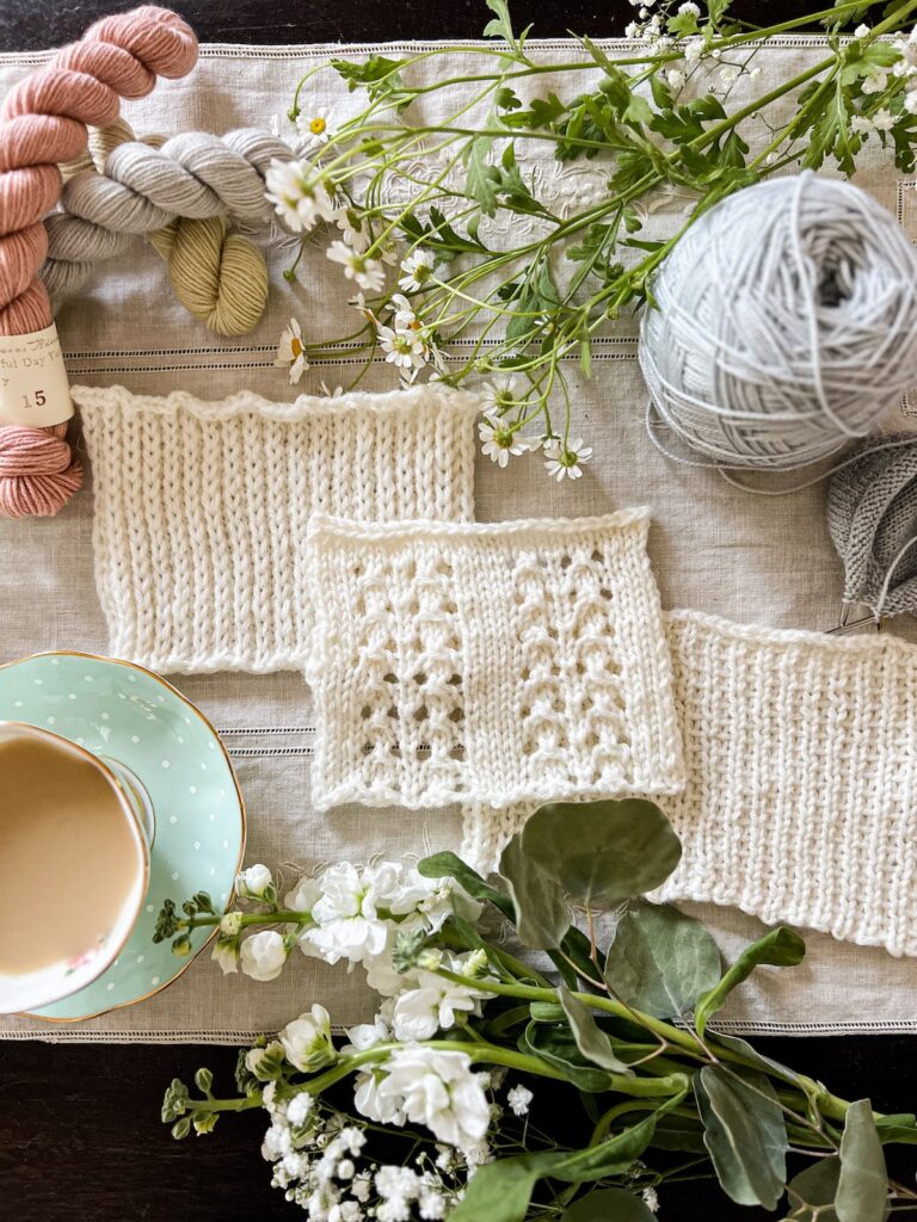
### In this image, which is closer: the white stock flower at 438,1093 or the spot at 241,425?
white stock flower at 438,1093

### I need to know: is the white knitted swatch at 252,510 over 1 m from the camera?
nope

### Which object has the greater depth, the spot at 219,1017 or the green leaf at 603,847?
spot at 219,1017

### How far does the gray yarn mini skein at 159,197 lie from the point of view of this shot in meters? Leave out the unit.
0.538

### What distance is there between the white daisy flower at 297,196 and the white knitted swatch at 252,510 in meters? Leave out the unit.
0.158

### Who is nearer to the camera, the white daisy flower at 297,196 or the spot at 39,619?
white daisy flower at 297,196

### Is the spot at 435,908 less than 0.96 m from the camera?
yep

